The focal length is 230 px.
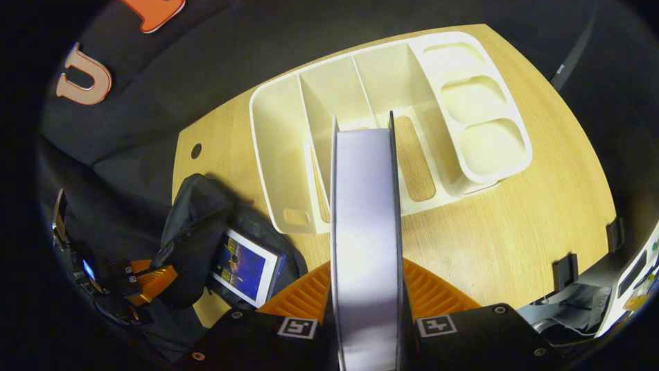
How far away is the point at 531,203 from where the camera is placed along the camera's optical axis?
0.260 m

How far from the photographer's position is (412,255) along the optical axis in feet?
1.072

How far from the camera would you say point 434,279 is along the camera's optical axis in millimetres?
102

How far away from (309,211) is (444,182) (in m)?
0.242

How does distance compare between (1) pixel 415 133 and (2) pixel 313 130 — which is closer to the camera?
(2) pixel 313 130

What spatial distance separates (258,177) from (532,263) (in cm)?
58.4

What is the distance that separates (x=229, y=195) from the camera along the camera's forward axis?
1.516ft

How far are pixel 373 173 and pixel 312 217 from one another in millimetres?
303

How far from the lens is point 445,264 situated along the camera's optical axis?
30.2cm

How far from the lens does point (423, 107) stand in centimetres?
30.0

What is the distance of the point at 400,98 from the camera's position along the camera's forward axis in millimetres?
354

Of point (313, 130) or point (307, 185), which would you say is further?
point (307, 185)

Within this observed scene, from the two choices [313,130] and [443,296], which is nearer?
[443,296]

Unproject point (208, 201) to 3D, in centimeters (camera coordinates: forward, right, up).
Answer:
(45.7, -28.0, -4.5)

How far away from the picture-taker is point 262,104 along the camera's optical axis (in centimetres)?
31.2

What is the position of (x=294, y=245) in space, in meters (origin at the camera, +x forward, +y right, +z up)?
(0.415, -0.071, -0.131)

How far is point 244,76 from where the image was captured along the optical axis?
1.622 ft

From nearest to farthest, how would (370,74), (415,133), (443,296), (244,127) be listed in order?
1. (443,296)
2. (370,74)
3. (415,133)
4. (244,127)

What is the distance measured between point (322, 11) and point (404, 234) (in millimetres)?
507

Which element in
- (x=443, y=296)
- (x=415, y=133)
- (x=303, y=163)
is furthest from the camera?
(x=303, y=163)

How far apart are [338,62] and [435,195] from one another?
0.910 feet

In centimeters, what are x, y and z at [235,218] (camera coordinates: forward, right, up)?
(44.0, -20.3, -8.0)

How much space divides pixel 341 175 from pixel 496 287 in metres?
0.360
